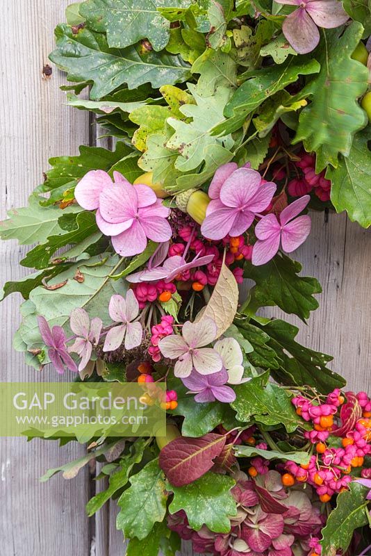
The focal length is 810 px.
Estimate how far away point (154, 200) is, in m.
0.488
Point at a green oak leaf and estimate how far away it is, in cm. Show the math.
Pixel: (112, 63)
Edge pixels: (54, 51), (187, 77)
Size in pixels = sqrt((187 - 54)^2 + (77 - 51)^2) = 136 px
Actual size ≈ 8.7 cm
Distance = focal length * actual size / size in pixels = 810 * 8.7 / 136 = 51.8 cm
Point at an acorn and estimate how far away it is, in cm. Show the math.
Pixel: (153, 186)
Edge pixels: (139, 176), (168, 196)
Size in pixels = sqrt((168 - 139)^2 + (196 - 176)^2) = 35 px
Actual size ≈ 2.2 cm
Distance = focal length * actual size / size in pixels = 810 * 2.2 / 35 = 50.9 cm
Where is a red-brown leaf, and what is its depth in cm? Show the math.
Pixel: (190, 457)
Edge pixels: (164, 472), (225, 438)
Size in pixels = sqrt((225 - 164)^2 + (472 - 438)^2) = 70 px
Actual size ≈ 4.4 cm
Distance = focal length * actual size / size in pixels = 810 * 4.4 / 70 = 50.9 cm
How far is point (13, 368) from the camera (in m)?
0.585
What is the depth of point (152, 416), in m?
0.530
